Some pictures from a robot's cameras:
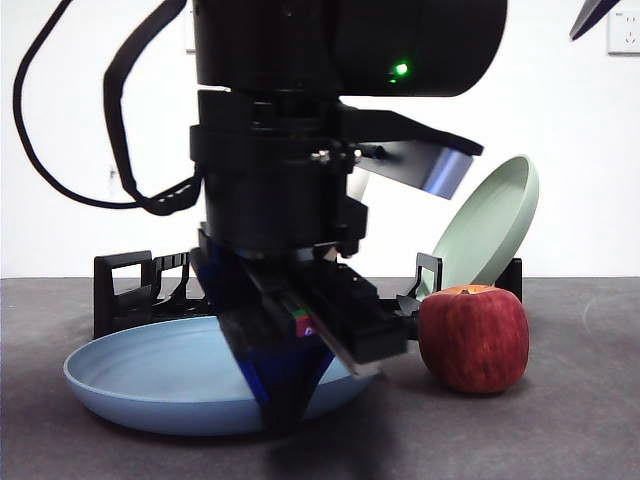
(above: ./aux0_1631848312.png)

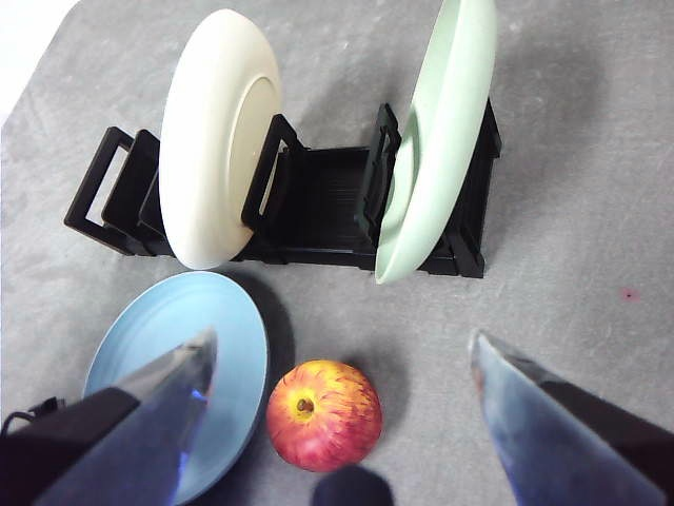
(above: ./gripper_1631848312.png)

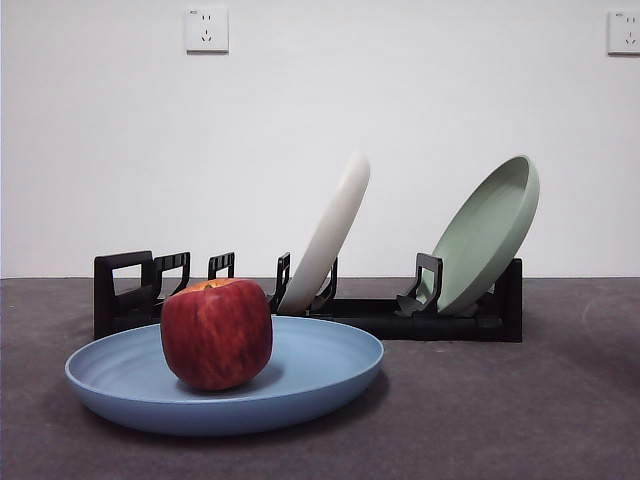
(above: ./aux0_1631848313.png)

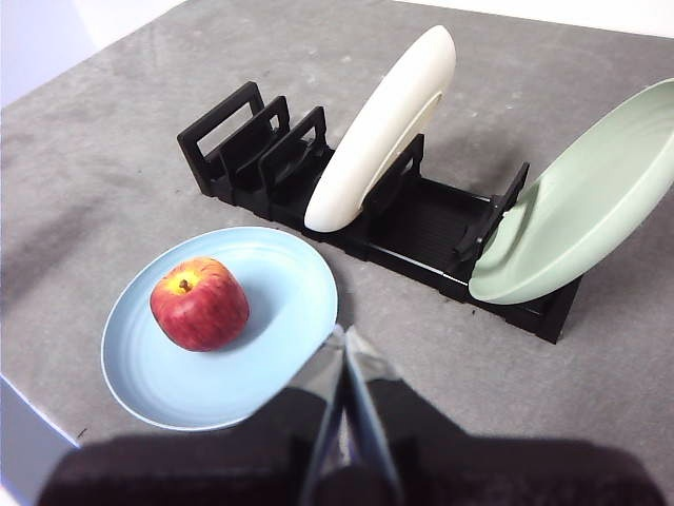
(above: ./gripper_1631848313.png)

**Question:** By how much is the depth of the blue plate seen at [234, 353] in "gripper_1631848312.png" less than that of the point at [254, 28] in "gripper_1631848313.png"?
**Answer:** 39.5 centimetres.

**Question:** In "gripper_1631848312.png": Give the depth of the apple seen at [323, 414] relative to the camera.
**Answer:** 29.2 centimetres.

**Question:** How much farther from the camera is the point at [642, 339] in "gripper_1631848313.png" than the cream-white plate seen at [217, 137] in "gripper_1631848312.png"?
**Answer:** 6.5 centimetres.

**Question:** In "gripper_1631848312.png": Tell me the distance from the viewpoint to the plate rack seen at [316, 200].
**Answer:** 44.7 centimetres.

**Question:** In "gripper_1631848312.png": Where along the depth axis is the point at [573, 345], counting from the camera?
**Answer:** 30.8 centimetres.

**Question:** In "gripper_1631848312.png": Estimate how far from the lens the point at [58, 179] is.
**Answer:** 66.0 centimetres.

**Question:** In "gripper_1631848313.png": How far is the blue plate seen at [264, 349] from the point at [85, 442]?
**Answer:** 15.0 centimetres.

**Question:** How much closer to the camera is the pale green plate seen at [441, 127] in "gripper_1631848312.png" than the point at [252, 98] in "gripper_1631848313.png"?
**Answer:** 33.1 centimetres.

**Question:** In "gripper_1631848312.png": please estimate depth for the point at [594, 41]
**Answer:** 39.3 centimetres.

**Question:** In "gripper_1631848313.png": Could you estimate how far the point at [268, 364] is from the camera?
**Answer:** 38.6 centimetres.

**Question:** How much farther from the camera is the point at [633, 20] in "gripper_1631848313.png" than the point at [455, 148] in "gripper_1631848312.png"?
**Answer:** 43.3 centimetres.

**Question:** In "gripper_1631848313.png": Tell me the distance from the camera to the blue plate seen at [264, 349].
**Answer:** 39.6 centimetres.

